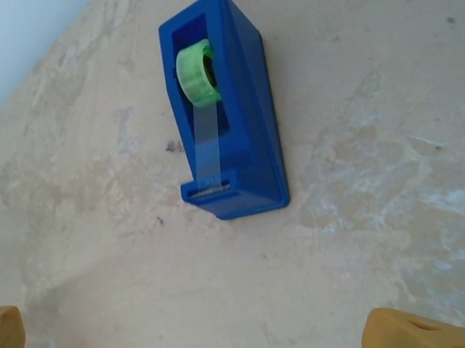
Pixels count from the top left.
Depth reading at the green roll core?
Maybe 0.220m.

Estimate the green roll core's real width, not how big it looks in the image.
About 0.025m, judging by the image.

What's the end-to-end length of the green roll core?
0.041m end to end.

